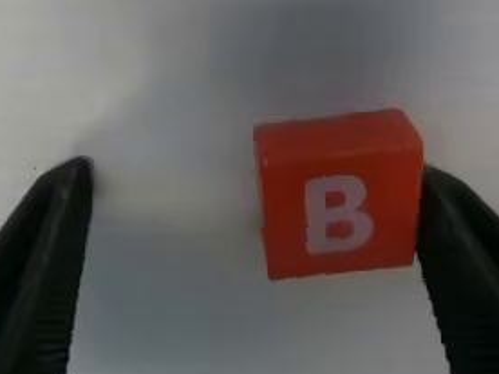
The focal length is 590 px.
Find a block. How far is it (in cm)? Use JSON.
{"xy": [340, 163], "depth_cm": 10.6}
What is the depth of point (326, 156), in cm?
10.6
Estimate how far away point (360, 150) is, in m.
0.105
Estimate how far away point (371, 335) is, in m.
0.153
